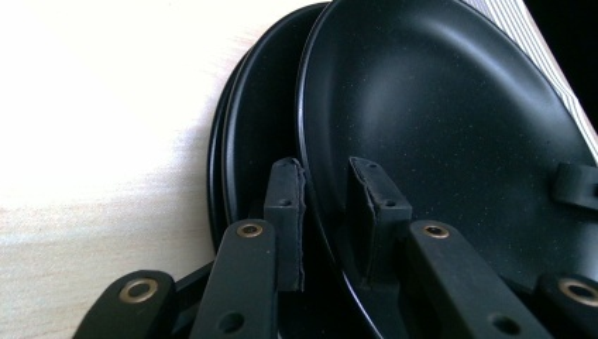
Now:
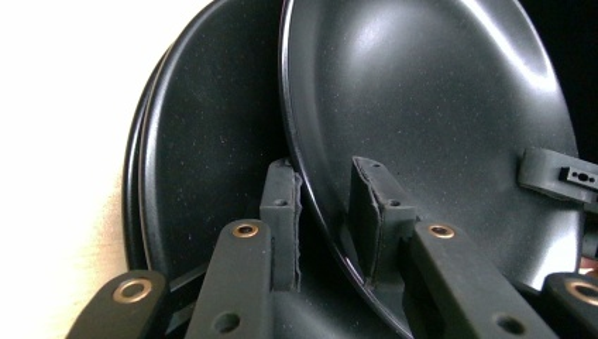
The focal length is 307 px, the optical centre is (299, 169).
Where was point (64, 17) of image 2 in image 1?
[152, 47]
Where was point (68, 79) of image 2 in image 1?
[157, 97]
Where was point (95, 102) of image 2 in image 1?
[177, 115]
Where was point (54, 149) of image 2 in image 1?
[150, 154]
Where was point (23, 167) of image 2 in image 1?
[130, 168]
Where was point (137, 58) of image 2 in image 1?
[206, 77]
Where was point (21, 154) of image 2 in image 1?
[128, 159]
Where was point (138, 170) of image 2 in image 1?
[215, 171]
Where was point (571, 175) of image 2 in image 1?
out of view
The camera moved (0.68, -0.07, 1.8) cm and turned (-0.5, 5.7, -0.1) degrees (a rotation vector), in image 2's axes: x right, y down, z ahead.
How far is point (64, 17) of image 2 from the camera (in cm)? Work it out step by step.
Match in image 1: (152, 47)
Lens distortion: small
Corrected for the turn = (152, 47) rotated by (0.5, -5.7, 0.1) degrees = (112, 37)
Shift in x = 112 - 64 = 48 px
Pixels from centre = 112 - 299 = -187 px
Depth = (focal length · move right - pixels from centre · move ahead) / shift = (307 · 0.68 - (-187) · 1.8) / 48 = (208.76 - (-336.6)) / 48 = 545.36 / 48 = 11.4 cm
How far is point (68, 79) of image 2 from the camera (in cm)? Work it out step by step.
Match in image 1: (157, 97)
Lens distortion: small
Corrected for the turn = (157, 97) rotated by (0.5, -5.7, 0.1) degrees = (118, 90)
Shift in x = 118 - 68 = 50 px
Pixels from centre = 118 - 299 = -181 px
Depth = (focal length · move right - pixels from centre · move ahead) / shift = (307 · 0.68 - (-181) · 1.8) / 50 = (208.76 - (-325.8)) / 50 = 534.56 / 50 = 10.7 cm
